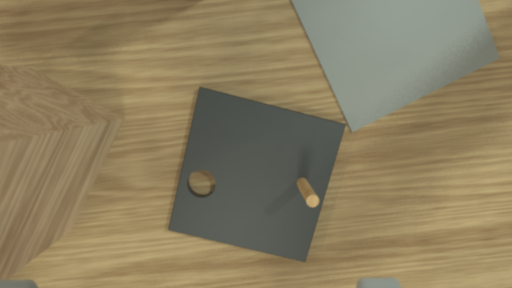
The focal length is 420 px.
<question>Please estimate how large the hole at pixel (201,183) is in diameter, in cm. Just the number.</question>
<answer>1.8</answer>
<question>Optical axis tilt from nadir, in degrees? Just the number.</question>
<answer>7</answer>
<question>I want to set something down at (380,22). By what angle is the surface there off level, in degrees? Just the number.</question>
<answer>0</answer>
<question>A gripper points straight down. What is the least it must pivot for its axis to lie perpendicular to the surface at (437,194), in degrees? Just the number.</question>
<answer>0</answer>
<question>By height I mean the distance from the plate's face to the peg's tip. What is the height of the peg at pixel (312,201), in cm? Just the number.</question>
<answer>4.6</answer>
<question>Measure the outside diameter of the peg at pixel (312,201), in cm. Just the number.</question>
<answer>0.7</answer>
